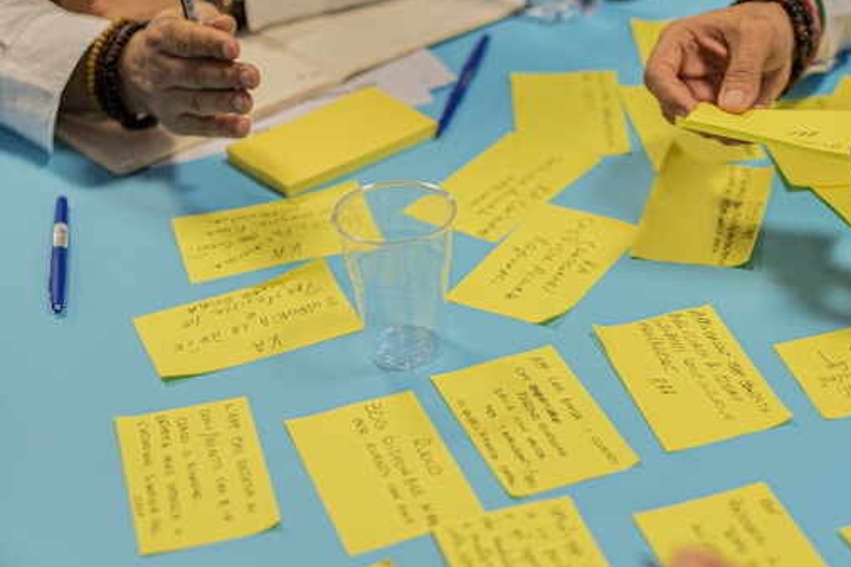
Prompt: Quick check: width of the blue pen located at x=59, y=256? Measure in centimetres. Just the number.
Response: 0.9

Prompt: For this image, determine the depth of the beaded bracelet located at x=796, y=15. Measure in centimetres. Just the number.
Response: 116.9

